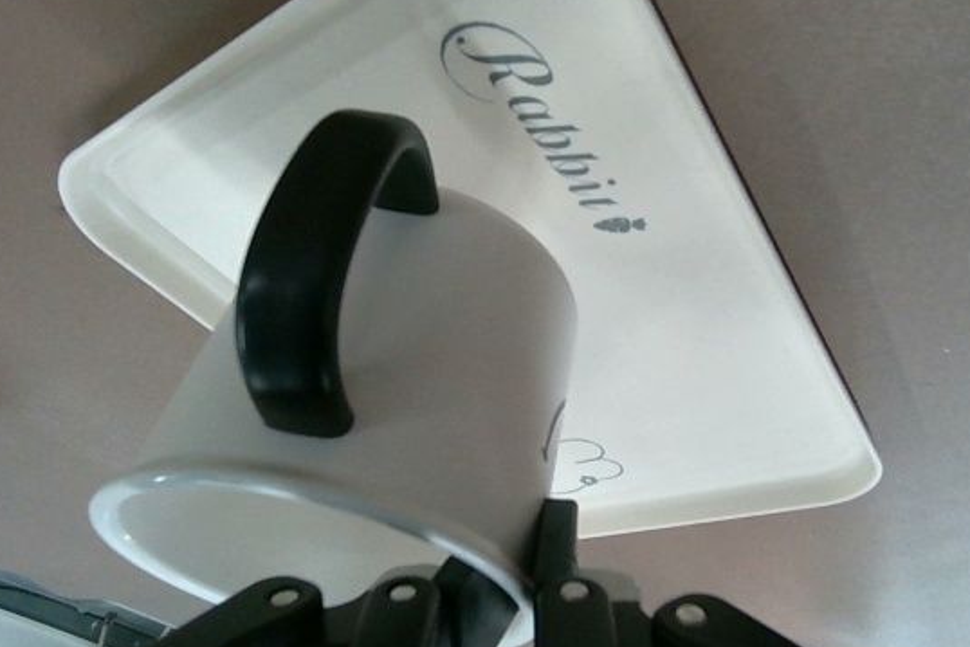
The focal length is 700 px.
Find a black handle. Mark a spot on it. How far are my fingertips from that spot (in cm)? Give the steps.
Where the fingertips would meet: at (526, 563), depth: about 16.4 cm
Black handle: at (314, 267), depth: about 11.3 cm
Ahead = object depth - fingertip depth = 11.3 - 16.4 = -5.1 cm
Right of the fingertips: about -3.1 cm
Down from the fingertips: about -6.7 cm
Distance = sqrt(ahead^2 + right^2 + down^2) = sqrt((-5.1)^2 + (-3.1)^2 + (-6.7)^2) = 9.0 cm
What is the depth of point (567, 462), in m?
0.359
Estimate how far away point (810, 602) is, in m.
0.468
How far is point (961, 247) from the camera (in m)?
0.230
